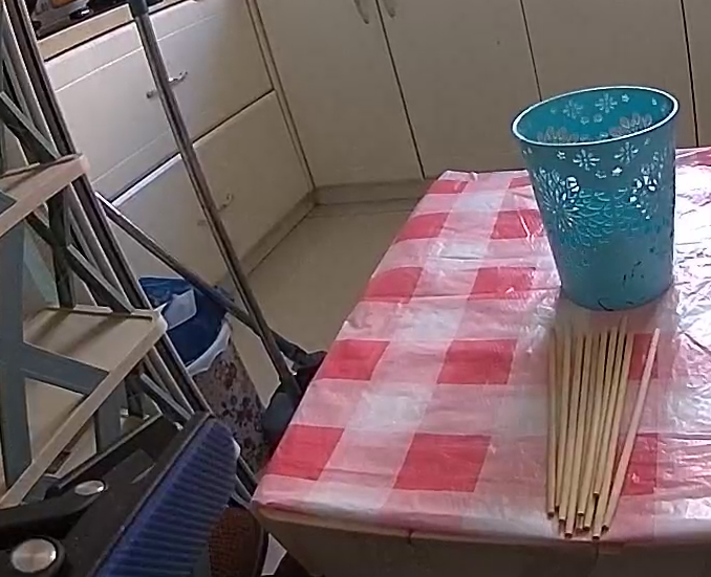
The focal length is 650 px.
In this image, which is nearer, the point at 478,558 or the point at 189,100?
the point at 478,558

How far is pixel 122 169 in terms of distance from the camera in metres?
1.357

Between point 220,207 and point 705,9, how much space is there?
1.262 m

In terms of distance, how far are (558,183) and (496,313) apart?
0.144 metres

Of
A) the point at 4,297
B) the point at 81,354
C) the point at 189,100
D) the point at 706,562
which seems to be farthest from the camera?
the point at 189,100

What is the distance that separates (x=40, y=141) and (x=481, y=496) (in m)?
0.465

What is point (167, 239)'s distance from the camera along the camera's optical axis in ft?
4.853

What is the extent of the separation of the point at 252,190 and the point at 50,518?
5.469ft

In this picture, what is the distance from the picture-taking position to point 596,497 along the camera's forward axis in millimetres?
356

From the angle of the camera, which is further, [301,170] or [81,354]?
[301,170]

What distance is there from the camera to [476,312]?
22.28 inches

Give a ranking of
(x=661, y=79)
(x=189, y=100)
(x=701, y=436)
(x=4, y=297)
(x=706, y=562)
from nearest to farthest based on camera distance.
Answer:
(x=706, y=562)
(x=701, y=436)
(x=4, y=297)
(x=661, y=79)
(x=189, y=100)

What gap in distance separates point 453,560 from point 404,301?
282 mm

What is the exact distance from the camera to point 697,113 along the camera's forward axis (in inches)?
51.30

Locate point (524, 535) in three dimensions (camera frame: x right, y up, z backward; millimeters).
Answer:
(94, -148, -353)

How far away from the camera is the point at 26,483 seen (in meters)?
0.438

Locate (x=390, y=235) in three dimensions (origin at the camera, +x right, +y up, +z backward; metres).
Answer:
(0.093, 0.142, -1.713)

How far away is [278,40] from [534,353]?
1470mm

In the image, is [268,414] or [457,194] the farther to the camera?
[268,414]

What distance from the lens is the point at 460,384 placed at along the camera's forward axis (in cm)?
49.3

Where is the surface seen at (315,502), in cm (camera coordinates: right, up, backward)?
(-3.2, -14.5, -42.5)

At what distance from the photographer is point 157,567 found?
8.9 cm

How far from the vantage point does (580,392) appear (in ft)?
1.447
